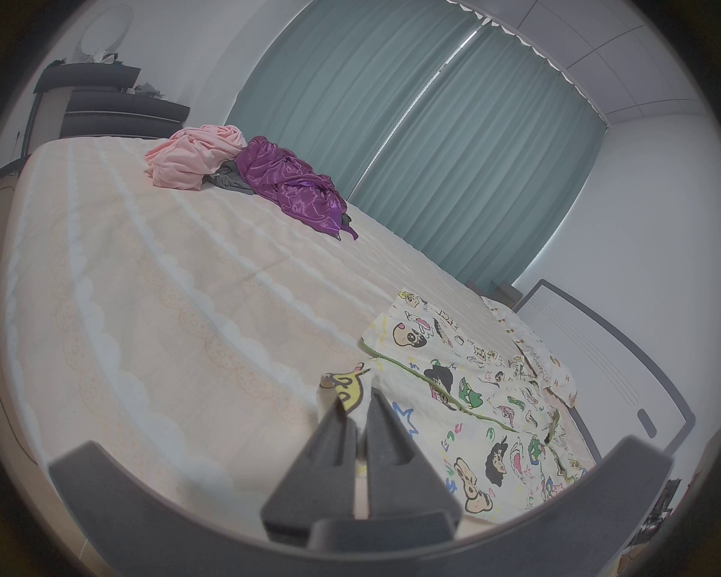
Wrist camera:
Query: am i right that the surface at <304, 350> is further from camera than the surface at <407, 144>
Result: No
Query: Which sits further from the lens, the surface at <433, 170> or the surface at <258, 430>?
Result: surface at <433, 170>
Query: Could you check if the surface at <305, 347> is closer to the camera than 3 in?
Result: No
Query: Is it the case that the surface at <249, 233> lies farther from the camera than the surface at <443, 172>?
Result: No
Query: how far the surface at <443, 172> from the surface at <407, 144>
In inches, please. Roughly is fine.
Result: 14
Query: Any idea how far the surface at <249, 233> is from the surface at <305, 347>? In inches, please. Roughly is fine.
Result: 8
